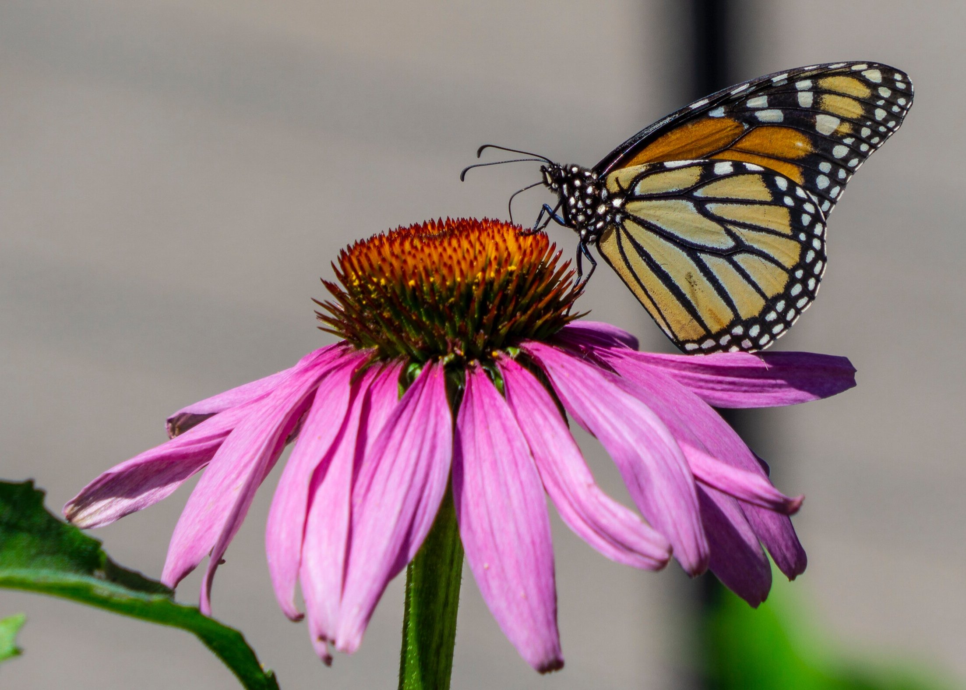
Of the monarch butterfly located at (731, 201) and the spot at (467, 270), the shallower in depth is the spot at (467, 270).
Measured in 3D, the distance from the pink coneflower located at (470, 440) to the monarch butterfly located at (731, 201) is 91 mm.
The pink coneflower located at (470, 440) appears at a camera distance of 154 mm.
